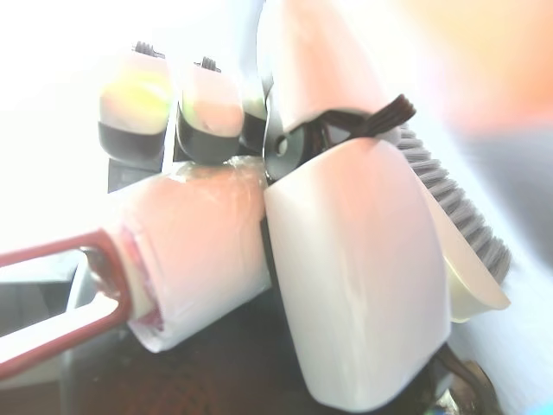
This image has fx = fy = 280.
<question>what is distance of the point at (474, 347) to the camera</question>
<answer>around 335 mm</answer>
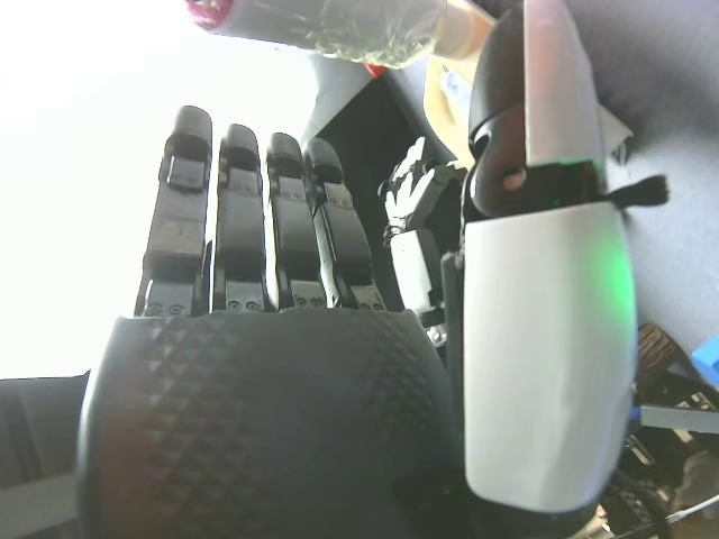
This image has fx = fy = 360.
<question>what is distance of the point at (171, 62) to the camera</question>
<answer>around 391 mm</answer>
